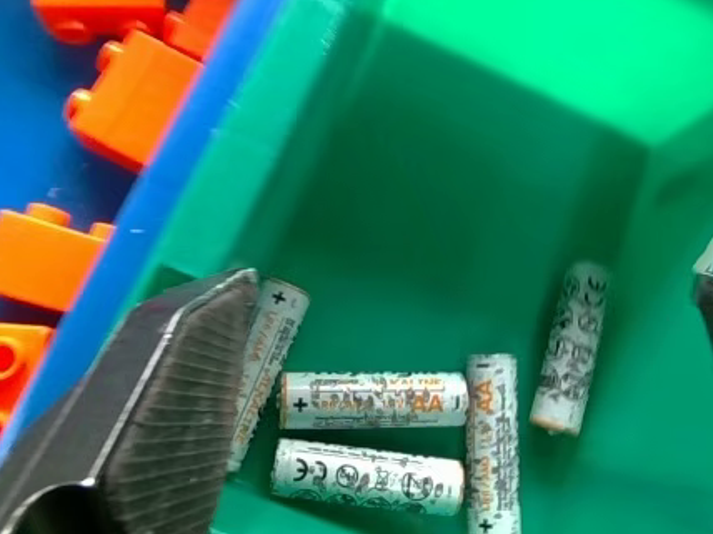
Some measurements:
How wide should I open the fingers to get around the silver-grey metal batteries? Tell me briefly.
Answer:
Looks like 0.5 inches.
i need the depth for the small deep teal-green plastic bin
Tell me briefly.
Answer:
Estimated at 7.5 inches.
